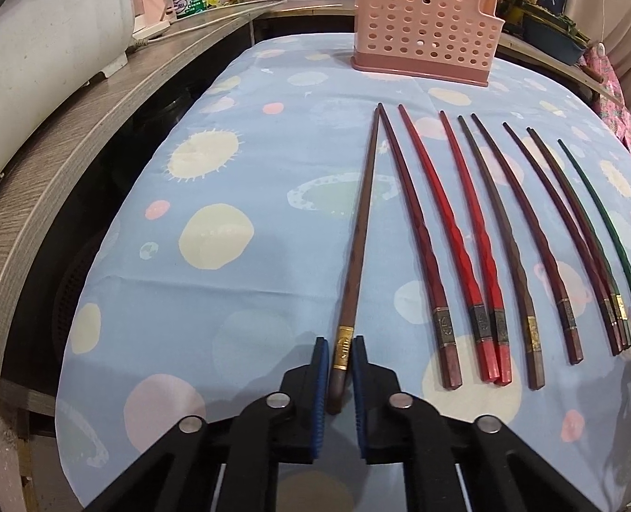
From the viewpoint of this photo, pixel (x=240, y=308) is 13.9 centimetres away.
The camera depth at pixel (x=180, y=233) is 16.7 centimetres.
In this image, the depth of pixel (x=360, y=509) is roughly 8.3 centimetres.
As for pixel (x=284, y=481) and pixel (x=268, y=357), the farther away is pixel (x=268, y=357).
The photo places pixel (x=131, y=78) at a depth of 19.9 centimetres.
By my estimate, pixel (x=347, y=117) is 22.7 centimetres from the camera.
